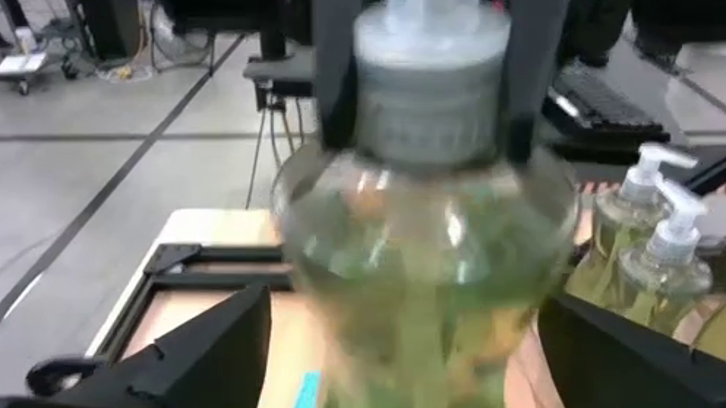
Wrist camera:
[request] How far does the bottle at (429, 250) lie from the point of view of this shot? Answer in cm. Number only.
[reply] 8.8
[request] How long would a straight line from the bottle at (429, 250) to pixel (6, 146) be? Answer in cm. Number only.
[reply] 336.4
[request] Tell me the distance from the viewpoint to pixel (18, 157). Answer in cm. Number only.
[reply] 262.7
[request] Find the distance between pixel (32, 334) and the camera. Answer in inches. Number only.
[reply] 62.6
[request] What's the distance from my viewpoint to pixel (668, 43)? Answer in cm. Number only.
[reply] 13.4
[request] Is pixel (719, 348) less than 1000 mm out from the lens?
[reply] yes
